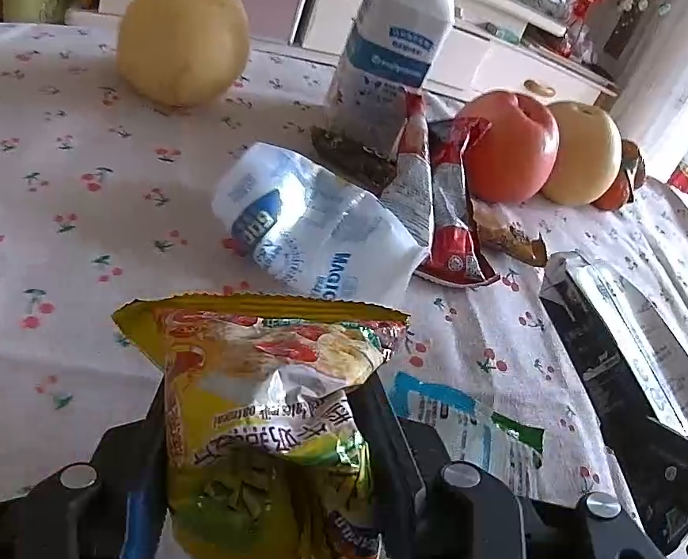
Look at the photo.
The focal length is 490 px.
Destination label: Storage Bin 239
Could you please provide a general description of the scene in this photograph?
The photograph shows a surface covered with a white cloth bearing a small cherry pattern. Various packages, wrappers and plastic containers are scattered across it, together with several round fruits. White furniture with drawers and part of a pale curtain are visible in the background.
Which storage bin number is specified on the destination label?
The destination label specifies storage bin number 239.
How far away does the point at (481, 424) sit from the point where this was shot? Roughly is fine. Write numbers in words.
sixteen centimetres
The crumpled yellow snack wrapper @ (271, 426) is how far from the camera? Roughly is fine. Write numbers in words.
eight centimetres
Of the point at (138, 453) and the point at (24, 481), which is a longer way from the camera?
the point at (24, 481)
What's the depth of the point at (624, 110) in this frame? Roughly is fine. Write numbers in words.
one hundred fifty centimetres
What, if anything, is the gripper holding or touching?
A crumpled, mostly yellow food packet.
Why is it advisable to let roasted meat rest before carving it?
Resting allows the meat to retain more of its juices when it is carved.
